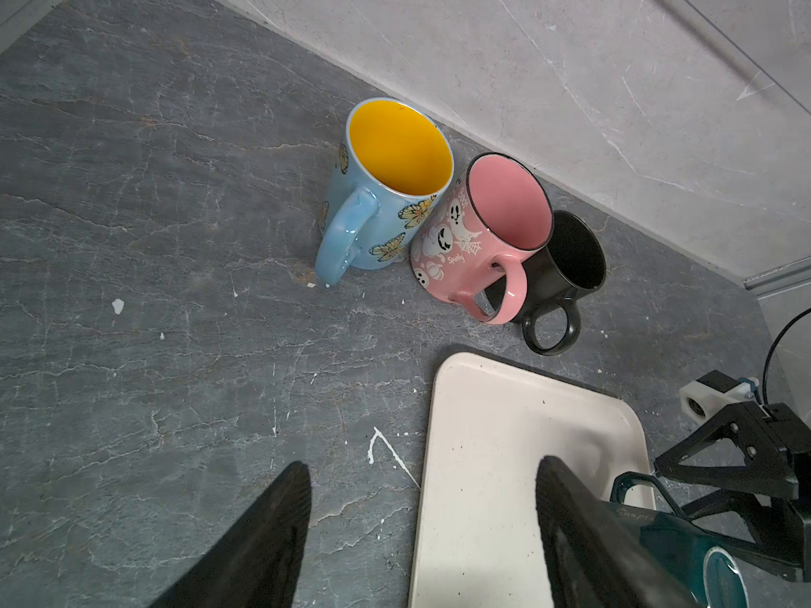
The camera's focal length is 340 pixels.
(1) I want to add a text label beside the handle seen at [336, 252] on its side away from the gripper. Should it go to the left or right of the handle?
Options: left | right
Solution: left
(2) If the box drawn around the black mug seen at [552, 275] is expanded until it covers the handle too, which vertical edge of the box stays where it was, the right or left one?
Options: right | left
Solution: right
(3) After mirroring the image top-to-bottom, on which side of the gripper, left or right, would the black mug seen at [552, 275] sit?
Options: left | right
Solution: right
